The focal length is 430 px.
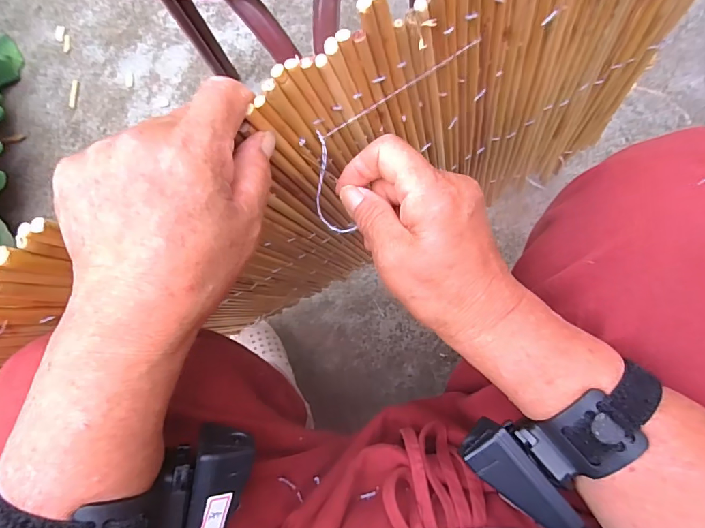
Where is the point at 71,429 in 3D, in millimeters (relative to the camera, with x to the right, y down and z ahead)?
(-107, 63, 159)

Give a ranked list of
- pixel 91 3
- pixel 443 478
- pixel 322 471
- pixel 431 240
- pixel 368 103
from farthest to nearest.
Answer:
pixel 91 3
pixel 322 471
pixel 443 478
pixel 368 103
pixel 431 240

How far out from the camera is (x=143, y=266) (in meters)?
0.167

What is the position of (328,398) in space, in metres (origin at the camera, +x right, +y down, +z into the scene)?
(-0.036, 0.206, 0.648)

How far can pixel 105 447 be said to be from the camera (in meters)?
0.163

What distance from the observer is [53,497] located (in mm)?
159

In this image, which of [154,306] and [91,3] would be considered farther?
[91,3]

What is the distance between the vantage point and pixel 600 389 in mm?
216

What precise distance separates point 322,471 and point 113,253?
24.5 centimetres

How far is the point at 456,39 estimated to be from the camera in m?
0.240

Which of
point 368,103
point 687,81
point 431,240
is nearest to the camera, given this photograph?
point 431,240

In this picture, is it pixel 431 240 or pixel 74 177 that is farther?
pixel 431 240

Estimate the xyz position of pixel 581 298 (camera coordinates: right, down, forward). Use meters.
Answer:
(0.138, 0.021, 0.259)

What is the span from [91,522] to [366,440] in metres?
0.236

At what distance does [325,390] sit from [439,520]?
0.386m

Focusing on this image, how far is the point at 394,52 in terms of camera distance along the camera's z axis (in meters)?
0.222

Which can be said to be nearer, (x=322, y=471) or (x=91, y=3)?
(x=322, y=471)

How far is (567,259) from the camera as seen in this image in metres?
0.265

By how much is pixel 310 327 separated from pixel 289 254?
0.273 m

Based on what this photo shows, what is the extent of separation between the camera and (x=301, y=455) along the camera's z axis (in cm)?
32.0

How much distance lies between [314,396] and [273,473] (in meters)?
0.358

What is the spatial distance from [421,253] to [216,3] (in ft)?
2.423

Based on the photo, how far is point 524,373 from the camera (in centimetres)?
22.1
